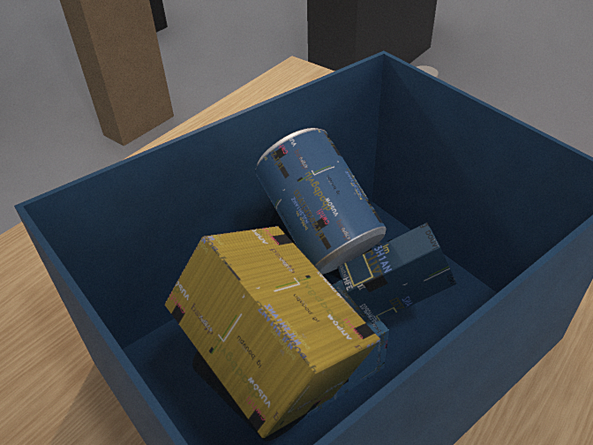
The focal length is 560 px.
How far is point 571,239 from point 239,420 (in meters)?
0.341

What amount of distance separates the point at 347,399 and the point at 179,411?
0.535ft

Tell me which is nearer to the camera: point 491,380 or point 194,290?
point 194,290

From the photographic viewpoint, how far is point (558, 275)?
0.426m

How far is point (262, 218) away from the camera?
0.633m

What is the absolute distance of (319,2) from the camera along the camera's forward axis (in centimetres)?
231.1

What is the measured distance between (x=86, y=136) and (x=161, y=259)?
2.042m

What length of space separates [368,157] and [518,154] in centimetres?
21.4

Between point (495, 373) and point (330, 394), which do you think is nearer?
point (330, 394)

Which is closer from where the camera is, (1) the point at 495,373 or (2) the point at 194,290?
(2) the point at 194,290

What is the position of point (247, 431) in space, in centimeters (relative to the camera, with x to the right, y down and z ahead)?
(-4.6, 19.7, 53.1)

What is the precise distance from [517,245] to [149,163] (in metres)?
0.378

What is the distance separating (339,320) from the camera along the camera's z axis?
385 mm

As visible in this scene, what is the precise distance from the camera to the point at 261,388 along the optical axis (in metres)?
0.359

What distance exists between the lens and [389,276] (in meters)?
0.477

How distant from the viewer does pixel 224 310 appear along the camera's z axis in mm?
375

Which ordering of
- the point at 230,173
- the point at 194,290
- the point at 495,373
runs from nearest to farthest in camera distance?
the point at 194,290 < the point at 495,373 < the point at 230,173

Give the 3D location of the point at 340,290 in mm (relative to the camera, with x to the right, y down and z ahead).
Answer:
(44, 68, 563)

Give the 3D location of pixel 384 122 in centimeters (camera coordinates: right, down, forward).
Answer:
(10.5, -12.0, 66.4)

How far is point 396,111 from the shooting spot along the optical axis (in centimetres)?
63.8

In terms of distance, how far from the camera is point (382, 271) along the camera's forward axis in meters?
0.474

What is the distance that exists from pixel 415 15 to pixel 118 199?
8.075 feet

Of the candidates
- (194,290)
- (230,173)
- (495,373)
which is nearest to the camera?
(194,290)
